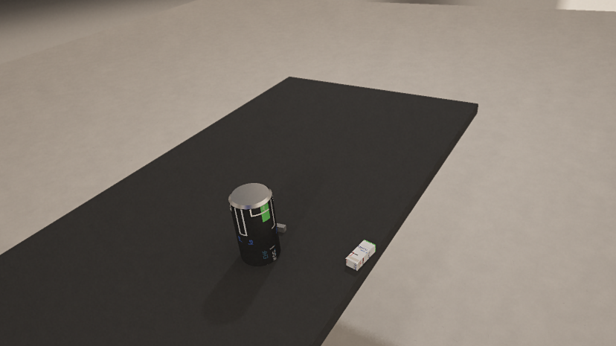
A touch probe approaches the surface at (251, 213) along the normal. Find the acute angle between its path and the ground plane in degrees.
~0 deg.
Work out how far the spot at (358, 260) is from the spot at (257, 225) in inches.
~6.5 in.
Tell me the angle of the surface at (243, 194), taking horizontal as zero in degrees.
~0 deg.
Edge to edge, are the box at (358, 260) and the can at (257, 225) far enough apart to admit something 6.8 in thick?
No.
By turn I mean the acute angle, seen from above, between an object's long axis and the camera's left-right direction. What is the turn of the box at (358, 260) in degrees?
~51 deg.
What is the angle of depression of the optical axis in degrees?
~32 deg.
